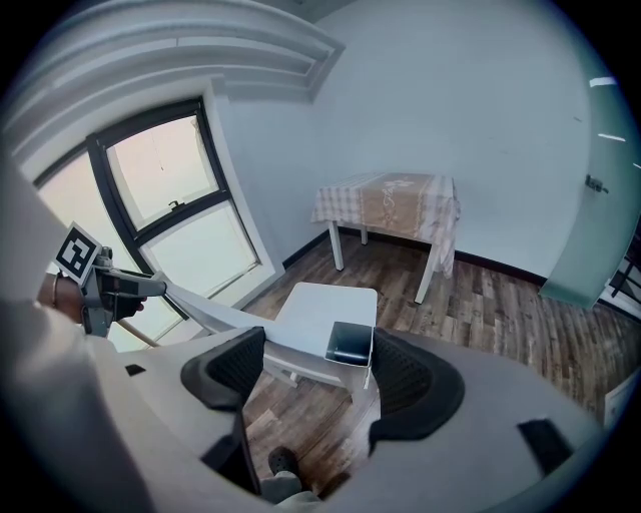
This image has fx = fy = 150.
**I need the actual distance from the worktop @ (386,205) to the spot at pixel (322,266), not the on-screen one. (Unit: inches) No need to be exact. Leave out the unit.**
36

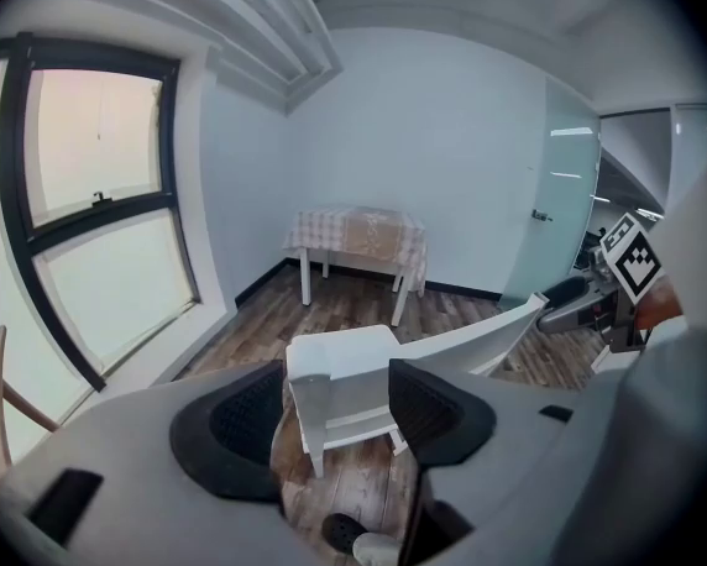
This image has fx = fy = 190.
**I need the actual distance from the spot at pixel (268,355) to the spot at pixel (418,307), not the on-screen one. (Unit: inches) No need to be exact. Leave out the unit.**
50

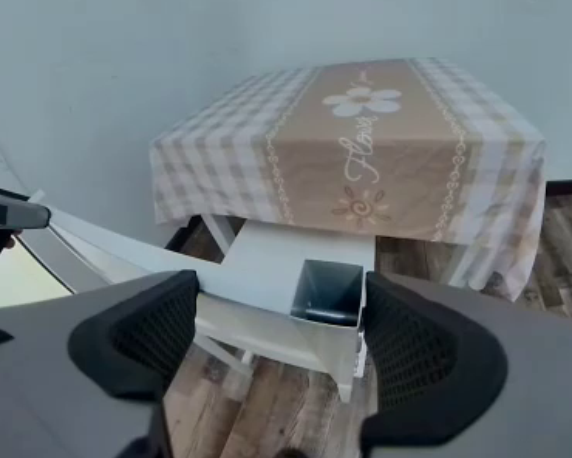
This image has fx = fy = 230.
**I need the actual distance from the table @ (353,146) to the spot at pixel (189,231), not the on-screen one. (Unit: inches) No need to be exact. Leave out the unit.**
47

